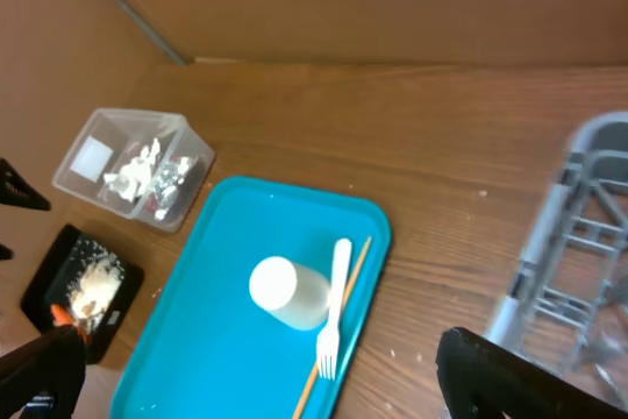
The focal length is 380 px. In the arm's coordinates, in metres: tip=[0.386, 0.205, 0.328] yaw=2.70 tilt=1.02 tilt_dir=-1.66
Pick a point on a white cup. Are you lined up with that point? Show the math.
White cup: at (285, 290)
Going straight down, the gripper lands at: (437, 395)
Error right in the image ≈ -0.117 m
Error up in the image ≈ 0.096 m
Image right, in the arm's axes = (cos(yaw), sin(yaw)) = (cos(2.70), sin(2.70)) = (-0.904, 0.427)
Image up, in the arm's axes = (-sin(yaw), cos(yaw)) = (-0.427, -0.904)
Move = error right × image right + error up × image up = -0.117 × (-0.904, 0.427) + 0.096 × (-0.427, -0.904) = (0.065, -0.137) m
Target = tip + move = (0.386, 0.205) + (0.065, -0.137) = (0.451, 0.068) m
Length of the move = √(0.065² + (-0.137)²) = 0.152 m
Lined up (within 0.02 m)? 0.152 ≥ 0.02, so no
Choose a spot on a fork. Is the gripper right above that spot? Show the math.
Fork: at (340, 274)
Going straight down, the gripper lands at: (437, 395)
Error right in the image ≈ -0.079 m
Error up in the image ≈ 0.128 m
Image right, in the arm's axes = (cos(yaw), sin(yaw)) = (cos(2.70), sin(2.70)) = (-0.904, 0.427)
Image up, in the arm's axes = (-sin(yaw), cos(yaw)) = (-0.427, -0.904)
Move = error right × image right + error up × image up = -0.079 × (-0.904, 0.427) + 0.128 × (-0.427, -0.904) = (0.017, -0.149) m
Target = tip + move = (0.386, 0.205) + (0.017, -0.149) = (0.403, 0.056) m
Length of the move = √(0.017² + (-0.149)²) = 0.150 m
Lined up (within 0.02 m)? 0.150 ≥ 0.02, so no
